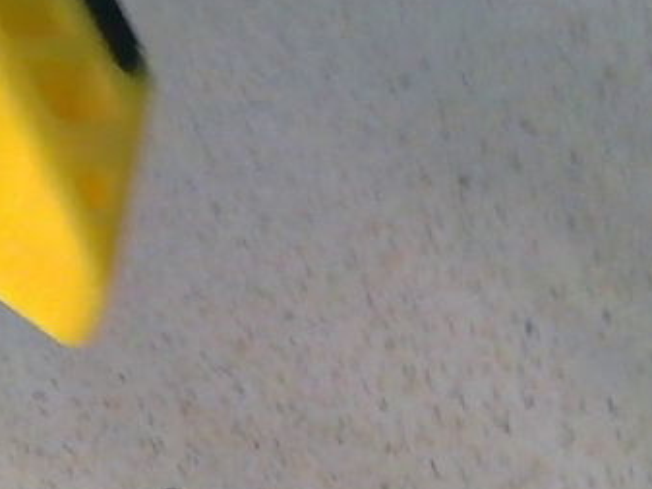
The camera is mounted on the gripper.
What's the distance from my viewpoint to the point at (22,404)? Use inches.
Around 13.6 inches.

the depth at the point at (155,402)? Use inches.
Around 12.8 inches.

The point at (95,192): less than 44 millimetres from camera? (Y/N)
N.

